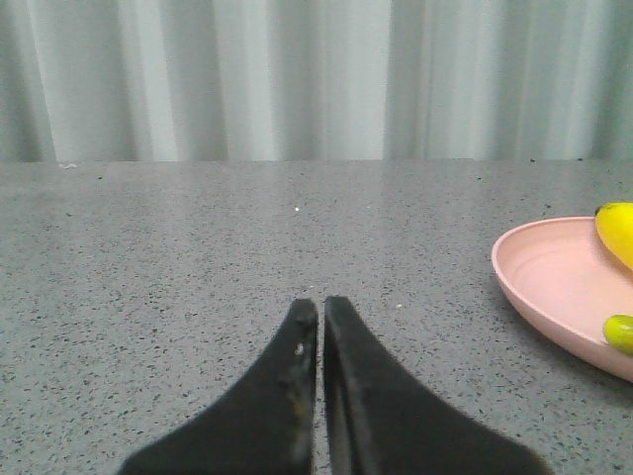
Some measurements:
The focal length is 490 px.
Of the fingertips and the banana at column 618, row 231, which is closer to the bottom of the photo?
the fingertips

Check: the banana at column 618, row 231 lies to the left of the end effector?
no

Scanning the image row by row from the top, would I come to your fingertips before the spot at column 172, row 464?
yes

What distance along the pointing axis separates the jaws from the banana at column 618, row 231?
around 8.4 in

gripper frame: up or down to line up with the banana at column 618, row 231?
down

